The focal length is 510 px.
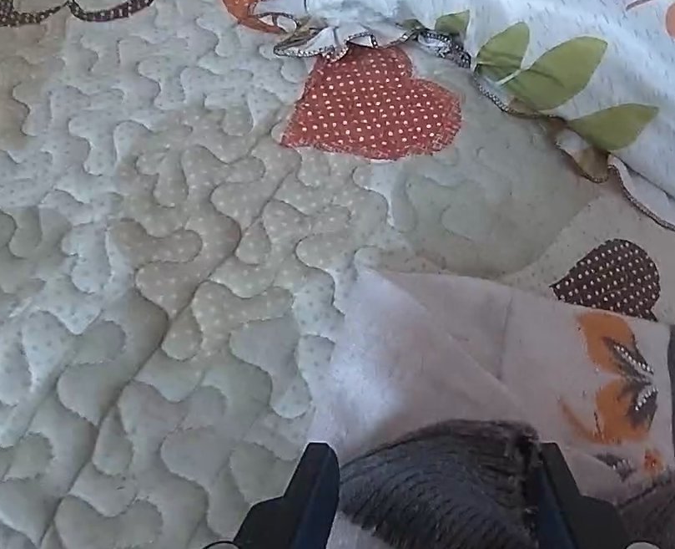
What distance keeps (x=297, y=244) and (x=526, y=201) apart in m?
0.116

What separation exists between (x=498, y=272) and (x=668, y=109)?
0.143 metres

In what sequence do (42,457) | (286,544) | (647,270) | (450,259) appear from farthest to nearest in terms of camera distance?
(647,270), (450,259), (42,457), (286,544)

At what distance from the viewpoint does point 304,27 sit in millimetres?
245

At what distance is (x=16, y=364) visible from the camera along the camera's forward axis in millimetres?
147

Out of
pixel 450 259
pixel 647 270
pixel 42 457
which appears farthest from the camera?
pixel 647 270

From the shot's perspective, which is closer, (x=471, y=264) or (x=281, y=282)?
(x=281, y=282)

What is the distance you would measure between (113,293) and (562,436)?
0.177 m

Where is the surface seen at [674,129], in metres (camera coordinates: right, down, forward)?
(0.182, -0.087, 0.233)

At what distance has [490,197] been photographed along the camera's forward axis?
0.770 feet

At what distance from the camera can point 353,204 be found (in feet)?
0.713

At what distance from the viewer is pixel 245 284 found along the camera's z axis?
0.190 meters

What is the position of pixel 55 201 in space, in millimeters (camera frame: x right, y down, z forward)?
(-114, -31, 183)

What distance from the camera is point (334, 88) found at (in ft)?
0.805

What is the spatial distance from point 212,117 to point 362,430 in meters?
0.149

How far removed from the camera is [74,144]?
197mm

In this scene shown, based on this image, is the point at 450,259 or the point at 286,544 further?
the point at 450,259

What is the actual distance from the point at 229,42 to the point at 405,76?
9.5cm

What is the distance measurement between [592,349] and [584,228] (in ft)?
0.230

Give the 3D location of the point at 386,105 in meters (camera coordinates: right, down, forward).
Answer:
(0.022, -0.085, 0.247)

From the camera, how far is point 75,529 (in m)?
0.134

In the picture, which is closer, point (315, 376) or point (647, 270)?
point (315, 376)

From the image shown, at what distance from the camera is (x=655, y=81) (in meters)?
0.224
